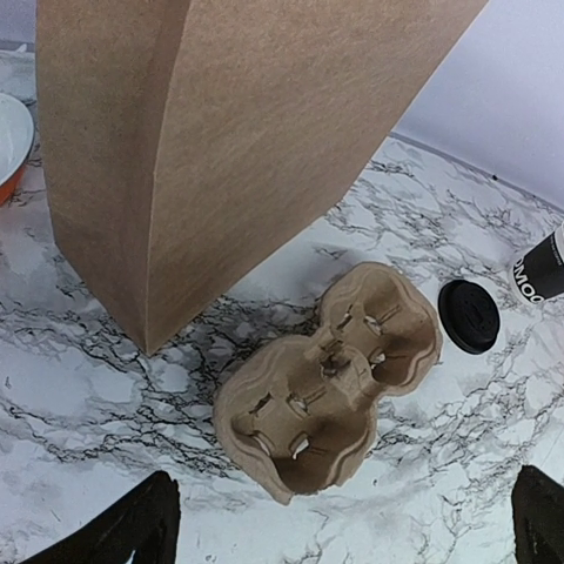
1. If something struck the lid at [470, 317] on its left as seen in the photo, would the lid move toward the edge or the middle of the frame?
the edge
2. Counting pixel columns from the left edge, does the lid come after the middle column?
yes
